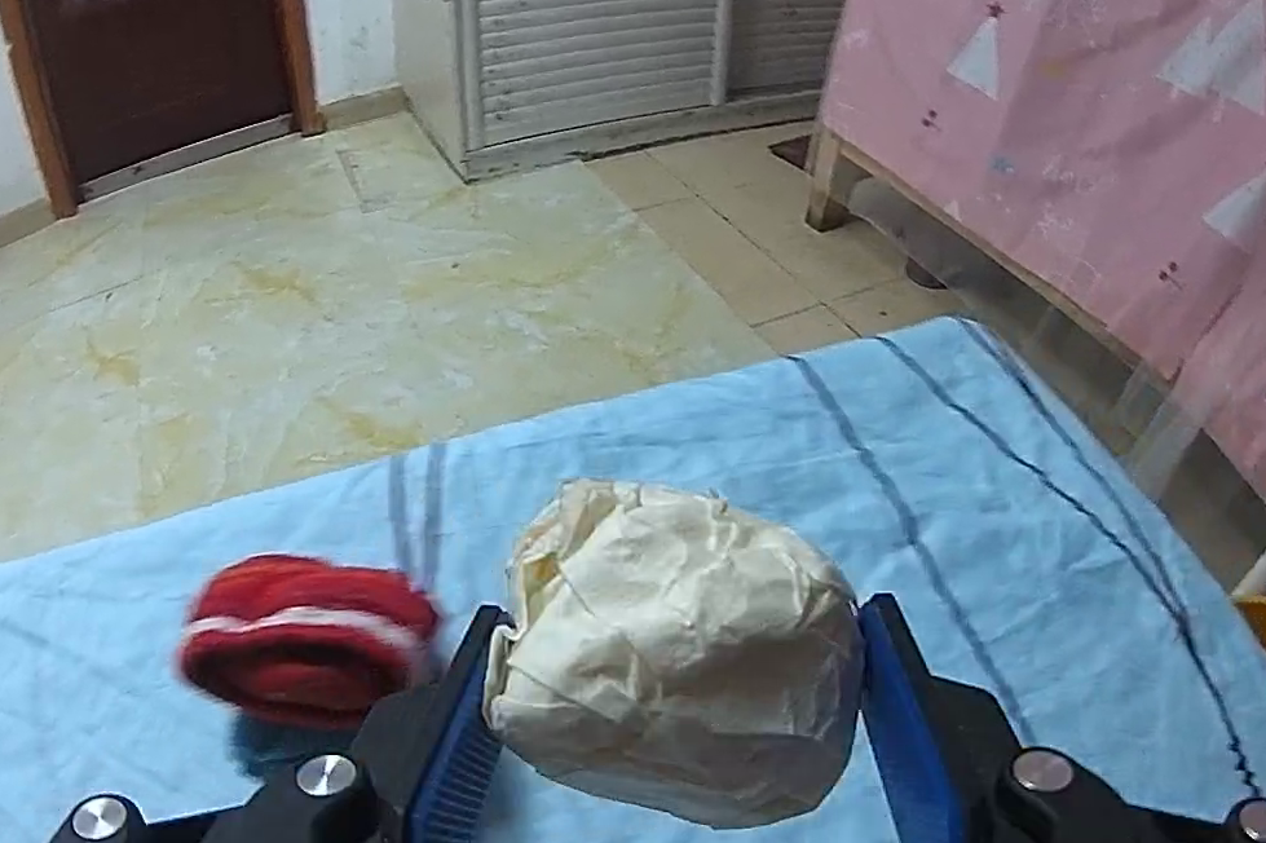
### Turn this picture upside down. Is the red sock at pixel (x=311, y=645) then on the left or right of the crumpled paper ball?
Right.

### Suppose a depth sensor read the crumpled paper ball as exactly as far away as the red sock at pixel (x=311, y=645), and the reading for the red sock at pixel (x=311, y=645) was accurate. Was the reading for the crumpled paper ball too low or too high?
Too high.

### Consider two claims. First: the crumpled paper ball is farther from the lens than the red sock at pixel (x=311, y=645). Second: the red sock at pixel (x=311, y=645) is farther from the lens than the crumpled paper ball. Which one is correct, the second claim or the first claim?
The second claim.

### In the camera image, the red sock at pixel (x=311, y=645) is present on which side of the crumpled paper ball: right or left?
Left.

